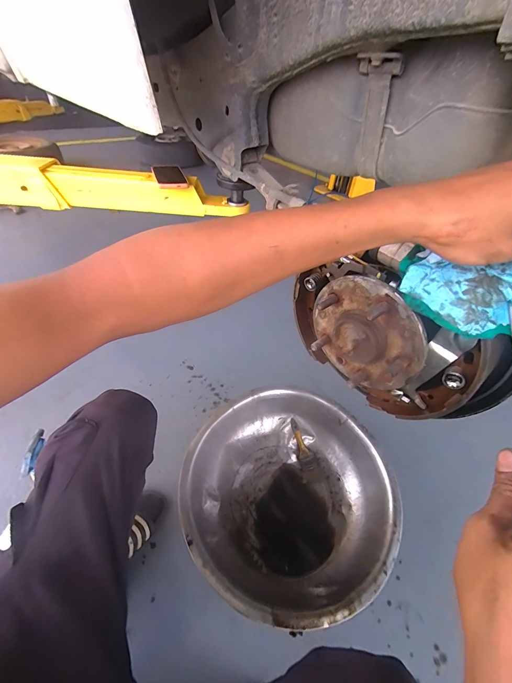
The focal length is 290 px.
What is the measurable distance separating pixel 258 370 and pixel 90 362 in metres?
0.584

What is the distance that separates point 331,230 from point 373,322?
0.154 meters

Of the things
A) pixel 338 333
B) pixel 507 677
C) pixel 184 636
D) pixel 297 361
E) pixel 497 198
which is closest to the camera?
pixel 507 677

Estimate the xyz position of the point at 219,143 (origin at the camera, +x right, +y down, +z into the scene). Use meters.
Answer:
(-0.091, -0.487, 0.725)

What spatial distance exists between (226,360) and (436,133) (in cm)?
86.5

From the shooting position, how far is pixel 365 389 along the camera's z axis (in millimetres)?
451

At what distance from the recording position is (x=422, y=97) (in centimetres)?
45.7

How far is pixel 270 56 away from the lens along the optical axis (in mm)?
530

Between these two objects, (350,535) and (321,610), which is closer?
(321,610)

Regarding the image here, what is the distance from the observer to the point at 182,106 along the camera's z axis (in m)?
0.768

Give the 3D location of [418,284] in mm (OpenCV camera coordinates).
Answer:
(153, -53, 278)

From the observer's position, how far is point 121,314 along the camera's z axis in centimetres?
21.6

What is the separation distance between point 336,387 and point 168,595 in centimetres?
74.0

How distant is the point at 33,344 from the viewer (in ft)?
0.587

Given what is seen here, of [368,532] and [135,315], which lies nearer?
[135,315]

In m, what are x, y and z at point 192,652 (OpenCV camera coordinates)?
(-0.135, 0.659, 0.625)

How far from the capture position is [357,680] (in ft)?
0.960

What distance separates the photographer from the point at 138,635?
61.9 centimetres

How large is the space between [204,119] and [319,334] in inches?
26.41

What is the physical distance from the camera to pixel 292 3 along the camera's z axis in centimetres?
45.8

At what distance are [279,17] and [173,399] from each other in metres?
0.961

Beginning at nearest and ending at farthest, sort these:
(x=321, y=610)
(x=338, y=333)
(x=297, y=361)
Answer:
(x=338, y=333)
(x=321, y=610)
(x=297, y=361)

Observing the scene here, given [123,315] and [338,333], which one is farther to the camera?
[338,333]
